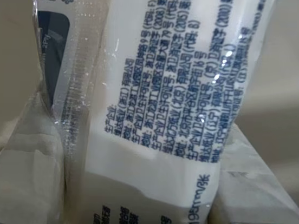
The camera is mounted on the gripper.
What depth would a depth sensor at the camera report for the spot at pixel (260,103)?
Its depth is about 20.0 inches.
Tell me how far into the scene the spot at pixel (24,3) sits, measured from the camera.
15.4 inches, roughly.
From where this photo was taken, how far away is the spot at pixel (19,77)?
Somewhere near 16.6 inches.
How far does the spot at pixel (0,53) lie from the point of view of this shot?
Roughly 16.0 inches.
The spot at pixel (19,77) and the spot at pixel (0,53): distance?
I get 1.4 inches.
